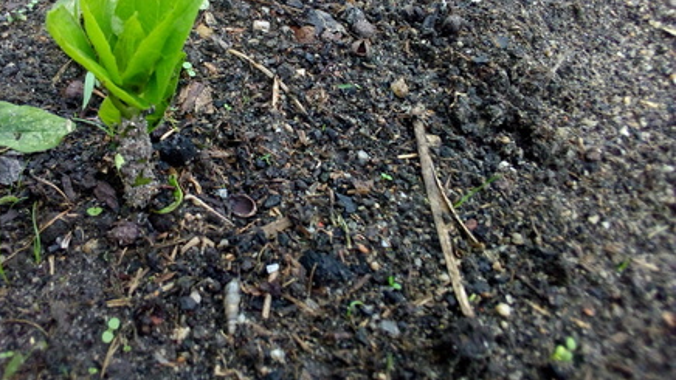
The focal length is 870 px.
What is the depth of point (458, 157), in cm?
45.9
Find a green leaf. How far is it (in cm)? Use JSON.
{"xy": [8, 127], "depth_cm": 39.7}
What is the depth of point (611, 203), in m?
0.43
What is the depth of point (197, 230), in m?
0.42
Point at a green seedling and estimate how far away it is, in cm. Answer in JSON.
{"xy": [132, 38], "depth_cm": 37.1}
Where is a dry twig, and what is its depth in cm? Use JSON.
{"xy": [439, 221], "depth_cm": 43.2}
